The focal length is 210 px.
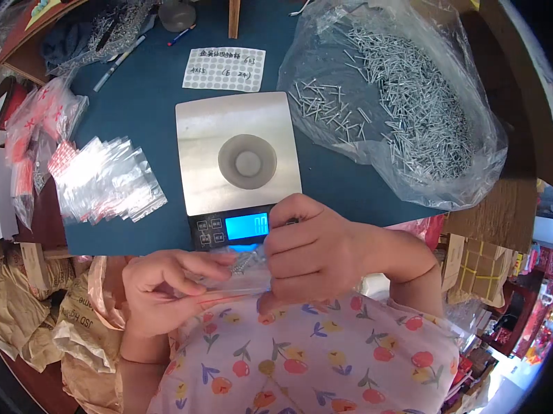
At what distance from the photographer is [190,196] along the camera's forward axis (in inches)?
10.35

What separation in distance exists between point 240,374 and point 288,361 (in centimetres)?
5.6

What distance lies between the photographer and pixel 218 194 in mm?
271

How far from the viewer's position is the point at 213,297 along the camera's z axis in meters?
0.15

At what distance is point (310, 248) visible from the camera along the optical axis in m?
0.14

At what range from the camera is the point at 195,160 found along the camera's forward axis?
10.24 inches

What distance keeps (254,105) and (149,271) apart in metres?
0.24

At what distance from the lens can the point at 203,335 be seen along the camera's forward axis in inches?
8.74

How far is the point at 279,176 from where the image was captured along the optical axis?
28.3cm

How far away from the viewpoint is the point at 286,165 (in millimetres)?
284

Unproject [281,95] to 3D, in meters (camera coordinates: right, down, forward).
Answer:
(0.011, -0.160, 0.275)

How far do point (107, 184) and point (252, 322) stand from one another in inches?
11.85

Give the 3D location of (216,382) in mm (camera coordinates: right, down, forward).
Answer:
(-58, 189, 162)

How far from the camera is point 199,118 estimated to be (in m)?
0.26

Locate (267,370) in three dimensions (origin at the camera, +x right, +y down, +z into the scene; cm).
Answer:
(-0.5, 18.5, 18.8)

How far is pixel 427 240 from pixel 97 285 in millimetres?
919

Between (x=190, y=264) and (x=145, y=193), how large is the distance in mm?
191
